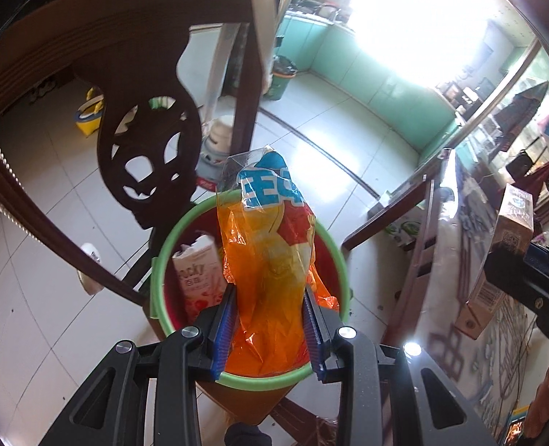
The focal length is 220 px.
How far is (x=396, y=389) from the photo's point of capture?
54 millimetres

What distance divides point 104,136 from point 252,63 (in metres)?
0.232

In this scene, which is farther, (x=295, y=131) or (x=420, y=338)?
(x=295, y=131)

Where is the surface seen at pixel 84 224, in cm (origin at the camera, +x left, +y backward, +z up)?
(90.9, -78.3, 0.9)

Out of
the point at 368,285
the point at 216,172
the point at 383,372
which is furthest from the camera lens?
the point at 368,285

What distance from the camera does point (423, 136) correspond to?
203.8 cm

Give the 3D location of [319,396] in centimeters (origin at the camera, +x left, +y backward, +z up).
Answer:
(-20.3, -74.0, -74.7)

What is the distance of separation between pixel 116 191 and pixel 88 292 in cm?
20.0

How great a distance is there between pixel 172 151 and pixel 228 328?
1.009ft

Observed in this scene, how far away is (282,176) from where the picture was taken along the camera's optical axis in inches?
5.25

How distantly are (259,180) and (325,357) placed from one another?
9.7 cm

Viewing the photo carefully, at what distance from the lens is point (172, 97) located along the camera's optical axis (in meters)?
0.225

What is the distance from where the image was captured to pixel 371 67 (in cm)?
186.4

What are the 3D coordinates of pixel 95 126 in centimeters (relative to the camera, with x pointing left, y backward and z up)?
(114.4, -99.6, 64.8)

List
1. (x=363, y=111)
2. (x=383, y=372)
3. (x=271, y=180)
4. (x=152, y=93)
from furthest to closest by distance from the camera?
(x=363, y=111) → (x=152, y=93) → (x=271, y=180) → (x=383, y=372)

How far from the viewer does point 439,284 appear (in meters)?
0.254

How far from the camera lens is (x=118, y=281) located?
0.963 feet

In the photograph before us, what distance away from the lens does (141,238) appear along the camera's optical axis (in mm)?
859

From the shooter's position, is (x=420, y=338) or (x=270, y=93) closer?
(x=420, y=338)

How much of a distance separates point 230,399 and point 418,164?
259.0 cm

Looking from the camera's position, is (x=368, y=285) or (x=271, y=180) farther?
(x=368, y=285)

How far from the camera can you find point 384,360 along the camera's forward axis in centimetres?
6.4

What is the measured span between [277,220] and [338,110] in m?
2.225
